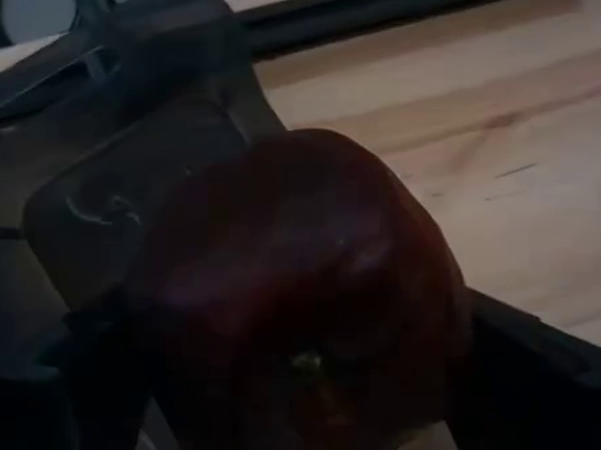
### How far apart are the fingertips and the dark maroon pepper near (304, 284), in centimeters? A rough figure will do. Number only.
4

